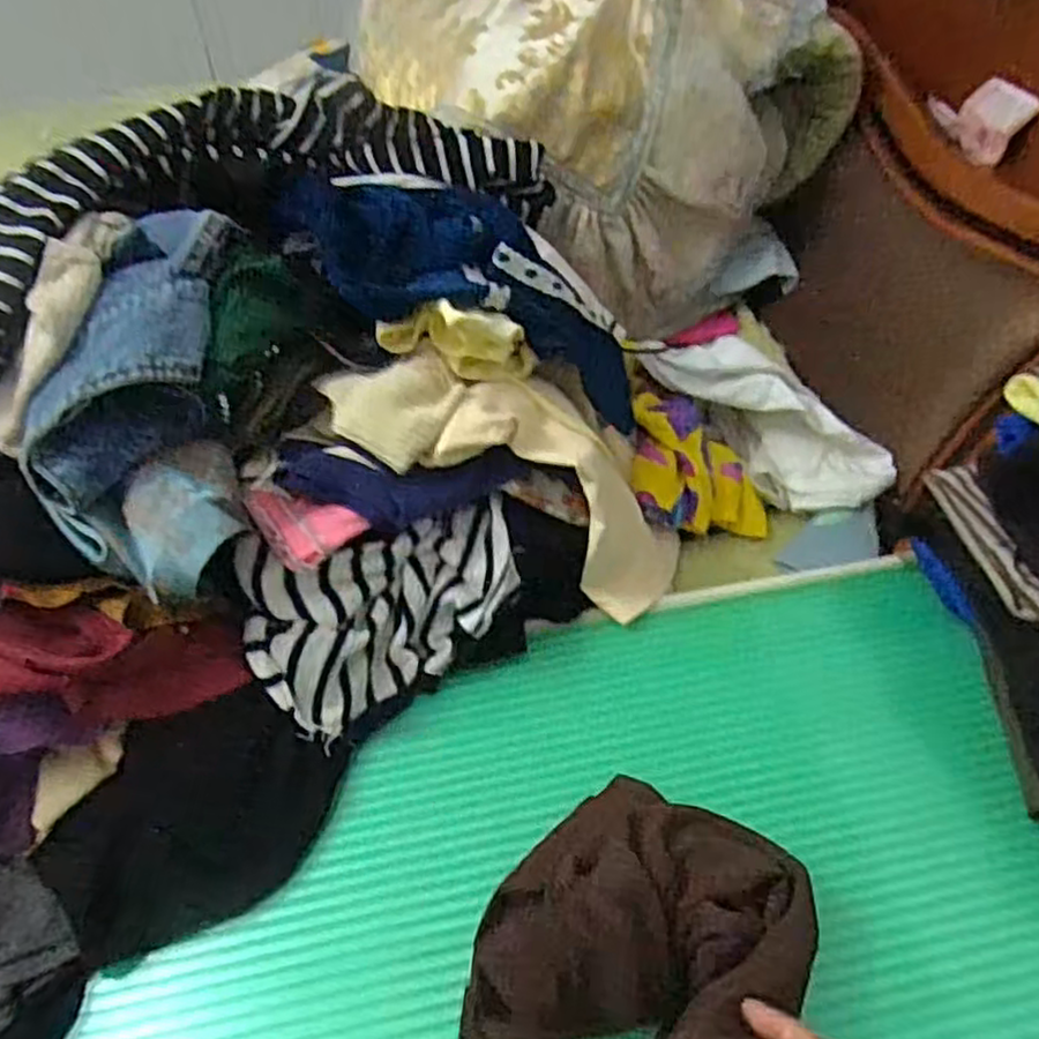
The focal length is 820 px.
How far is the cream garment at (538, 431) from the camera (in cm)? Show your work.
Edge pixels: (338, 373), (669, 591)
True size ≈ 32.7 cm
Apparent size = √((669 - 338)² + (591 - 373)²) = 396 px
Depth = focal length × true size / apparent size = 820 × 32.7 / 396 = 67.7 cm
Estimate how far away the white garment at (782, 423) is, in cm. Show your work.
Edge pixels: (680, 348), (856, 507)
True size ≈ 23.8 cm
Apparent size = √((856 - 680)² + (507 - 348)²) = 237 px
Depth = focal length × true size / apparent size = 820 × 23.8 / 237 = 82.3 cm
